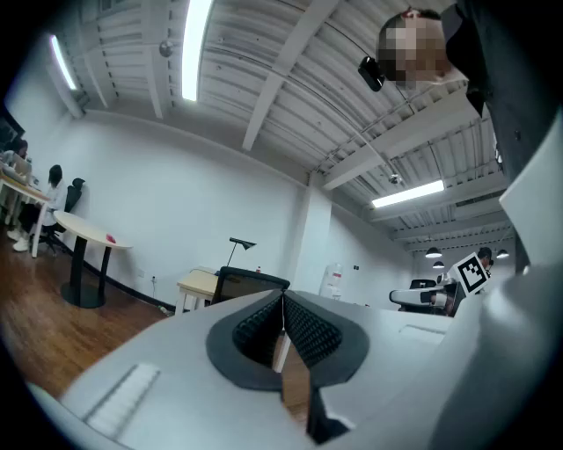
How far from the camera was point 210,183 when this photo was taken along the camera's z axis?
1.929 meters

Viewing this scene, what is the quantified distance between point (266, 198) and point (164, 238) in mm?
1741

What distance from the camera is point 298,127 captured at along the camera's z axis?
186.3cm

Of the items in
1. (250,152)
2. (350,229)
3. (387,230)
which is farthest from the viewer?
(387,230)

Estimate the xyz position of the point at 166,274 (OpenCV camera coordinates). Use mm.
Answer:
(-1628, 734, 1458)

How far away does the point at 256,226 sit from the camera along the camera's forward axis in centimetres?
214.5

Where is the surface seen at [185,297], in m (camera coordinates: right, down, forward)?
(-0.694, 0.538, 0.755)

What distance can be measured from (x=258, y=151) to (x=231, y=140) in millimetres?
531

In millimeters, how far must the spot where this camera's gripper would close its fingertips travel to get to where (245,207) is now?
2117

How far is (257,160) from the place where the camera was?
225.2 cm

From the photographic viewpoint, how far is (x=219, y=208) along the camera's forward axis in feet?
6.362

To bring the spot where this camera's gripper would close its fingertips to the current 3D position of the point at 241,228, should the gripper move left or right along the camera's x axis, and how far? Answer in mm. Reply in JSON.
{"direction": "left", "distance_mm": 642}

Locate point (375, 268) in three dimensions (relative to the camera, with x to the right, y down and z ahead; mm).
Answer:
(2816, 1372, 3388)

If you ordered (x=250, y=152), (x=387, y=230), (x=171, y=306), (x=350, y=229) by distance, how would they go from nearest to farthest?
(x=171, y=306) → (x=250, y=152) → (x=350, y=229) → (x=387, y=230)

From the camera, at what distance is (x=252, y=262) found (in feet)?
6.646

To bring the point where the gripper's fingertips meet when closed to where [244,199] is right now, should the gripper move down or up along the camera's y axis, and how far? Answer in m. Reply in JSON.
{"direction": "up", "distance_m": 0.453}

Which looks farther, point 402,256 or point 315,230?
point 402,256

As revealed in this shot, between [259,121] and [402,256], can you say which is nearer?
[259,121]

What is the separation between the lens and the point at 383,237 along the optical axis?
380.2 cm

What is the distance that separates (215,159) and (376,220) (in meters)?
4.206

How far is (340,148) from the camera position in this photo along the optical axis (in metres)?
2.024

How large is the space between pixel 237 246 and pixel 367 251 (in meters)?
3.380

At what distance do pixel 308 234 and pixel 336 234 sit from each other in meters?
0.993

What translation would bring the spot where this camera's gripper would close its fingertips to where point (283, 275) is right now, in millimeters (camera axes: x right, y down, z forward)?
(29, 857, 2087)

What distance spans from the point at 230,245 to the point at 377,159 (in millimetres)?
2561

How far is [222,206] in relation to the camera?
196.0cm
